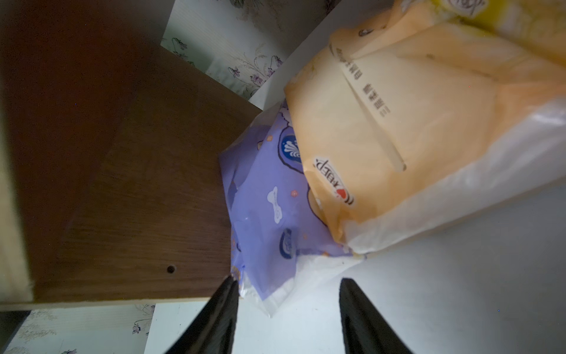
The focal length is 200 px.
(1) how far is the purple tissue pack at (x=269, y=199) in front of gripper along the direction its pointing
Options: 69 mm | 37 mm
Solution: 37 mm
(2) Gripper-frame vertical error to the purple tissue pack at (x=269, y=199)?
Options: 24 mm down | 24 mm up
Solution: 24 mm up
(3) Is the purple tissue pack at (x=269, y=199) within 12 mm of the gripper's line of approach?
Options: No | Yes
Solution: No
